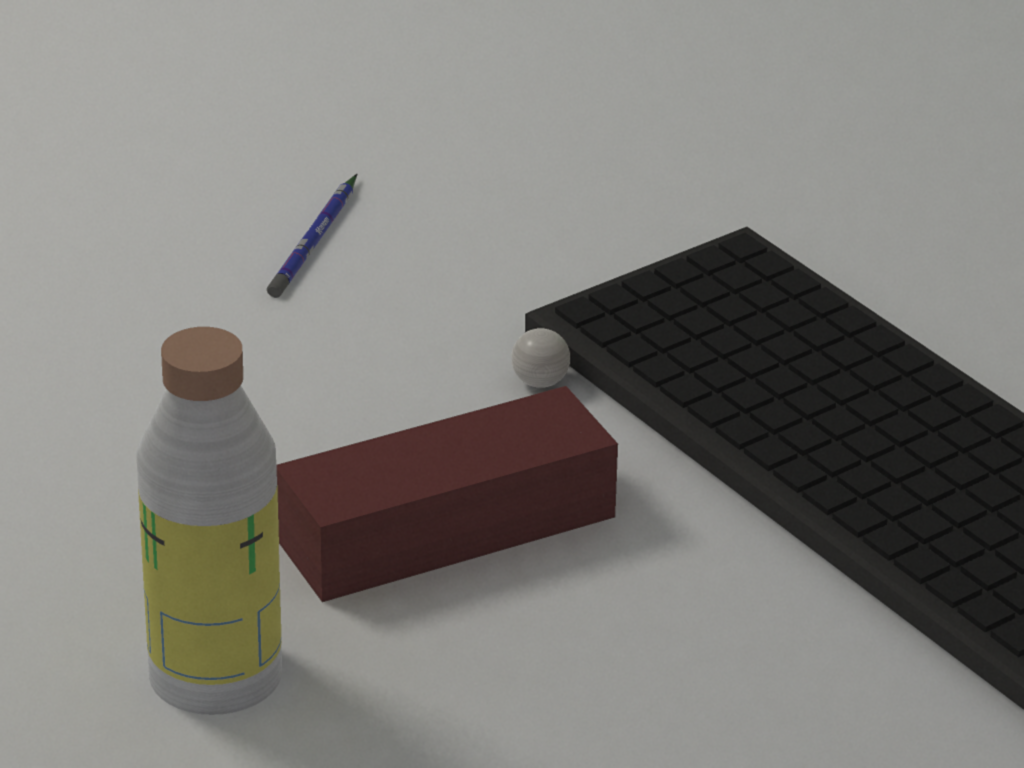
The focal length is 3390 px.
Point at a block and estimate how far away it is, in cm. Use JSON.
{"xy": [445, 492], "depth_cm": 136.9}
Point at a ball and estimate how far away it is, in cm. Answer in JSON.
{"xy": [540, 358], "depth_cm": 148.2}
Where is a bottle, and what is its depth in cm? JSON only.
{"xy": [209, 532], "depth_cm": 126.1}
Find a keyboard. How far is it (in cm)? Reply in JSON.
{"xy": [825, 430], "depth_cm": 144.8}
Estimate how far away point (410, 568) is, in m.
1.382
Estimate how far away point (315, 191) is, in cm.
163.4
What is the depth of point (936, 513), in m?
1.398
